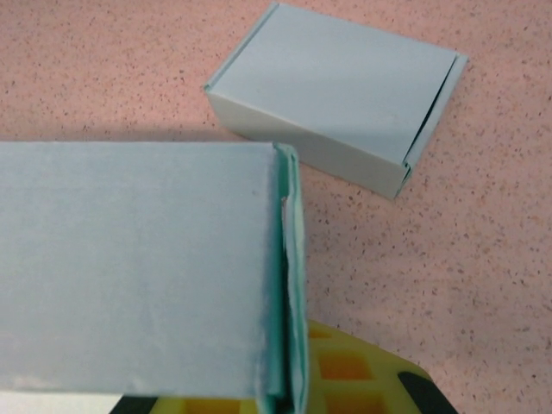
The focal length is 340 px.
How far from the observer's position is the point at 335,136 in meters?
0.209

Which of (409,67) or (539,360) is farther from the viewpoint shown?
(409,67)

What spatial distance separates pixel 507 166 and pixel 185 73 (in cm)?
27.1

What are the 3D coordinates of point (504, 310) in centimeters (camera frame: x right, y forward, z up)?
(13.4, 19.6, -5.9)

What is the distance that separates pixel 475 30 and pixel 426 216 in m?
0.187

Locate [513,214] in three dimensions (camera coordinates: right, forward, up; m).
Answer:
(0.155, 0.220, -0.003)

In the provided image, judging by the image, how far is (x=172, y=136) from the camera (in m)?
0.276

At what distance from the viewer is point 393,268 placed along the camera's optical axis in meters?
0.214

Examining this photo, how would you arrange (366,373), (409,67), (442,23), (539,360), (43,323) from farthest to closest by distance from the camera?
(442,23) > (409,67) > (539,360) > (366,373) > (43,323)

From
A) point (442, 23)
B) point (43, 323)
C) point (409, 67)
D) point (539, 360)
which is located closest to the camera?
point (43, 323)

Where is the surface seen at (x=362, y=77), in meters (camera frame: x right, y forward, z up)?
(0.057, 0.226, 0.090)

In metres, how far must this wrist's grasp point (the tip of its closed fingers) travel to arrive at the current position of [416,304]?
0.140

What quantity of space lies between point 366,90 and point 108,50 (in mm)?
263

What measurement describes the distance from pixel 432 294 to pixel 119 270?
0.202 meters

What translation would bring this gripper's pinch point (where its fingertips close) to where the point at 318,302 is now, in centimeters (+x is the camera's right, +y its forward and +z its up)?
(2.4, 11.7, -2.3)

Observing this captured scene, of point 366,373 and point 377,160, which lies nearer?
point 366,373

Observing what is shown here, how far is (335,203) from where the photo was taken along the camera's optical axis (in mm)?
237

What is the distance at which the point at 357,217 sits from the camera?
0.756 feet

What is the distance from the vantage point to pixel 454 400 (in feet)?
0.593

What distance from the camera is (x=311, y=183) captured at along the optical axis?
0.245 m

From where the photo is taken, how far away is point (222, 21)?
33.0 cm

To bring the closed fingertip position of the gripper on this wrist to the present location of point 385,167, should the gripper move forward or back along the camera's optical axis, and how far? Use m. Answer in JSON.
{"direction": "forward", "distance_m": 0.112}

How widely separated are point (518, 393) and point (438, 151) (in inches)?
6.15

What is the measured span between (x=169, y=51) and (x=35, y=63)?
139 millimetres

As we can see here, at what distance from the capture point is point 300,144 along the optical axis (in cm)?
23.3

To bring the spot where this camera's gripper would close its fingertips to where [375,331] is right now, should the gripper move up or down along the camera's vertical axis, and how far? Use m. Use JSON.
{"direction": "down", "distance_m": 0.037}

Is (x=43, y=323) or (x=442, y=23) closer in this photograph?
(x=43, y=323)
